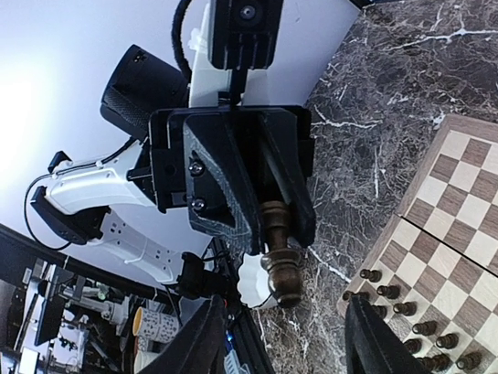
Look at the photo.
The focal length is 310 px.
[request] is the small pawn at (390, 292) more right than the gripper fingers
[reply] yes
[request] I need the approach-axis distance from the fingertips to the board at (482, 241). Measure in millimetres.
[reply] 132 millimetres
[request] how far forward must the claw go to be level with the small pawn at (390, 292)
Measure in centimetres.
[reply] 14.9 centimetres
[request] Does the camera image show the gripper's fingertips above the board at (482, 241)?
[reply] no
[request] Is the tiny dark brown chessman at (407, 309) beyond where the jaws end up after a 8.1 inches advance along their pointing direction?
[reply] no
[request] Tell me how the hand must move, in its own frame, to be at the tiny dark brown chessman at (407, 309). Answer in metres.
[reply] right by 0.125 metres, down by 0.174 metres, forward by 0.120 metres
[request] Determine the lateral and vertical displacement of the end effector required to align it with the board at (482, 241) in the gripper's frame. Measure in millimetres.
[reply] right by 191 millimetres, down by 98 millimetres
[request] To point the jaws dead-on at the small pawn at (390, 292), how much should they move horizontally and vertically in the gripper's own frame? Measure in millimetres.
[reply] right by 114 millimetres, down by 177 millimetres
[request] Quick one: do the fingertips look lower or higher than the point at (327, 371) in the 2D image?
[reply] higher
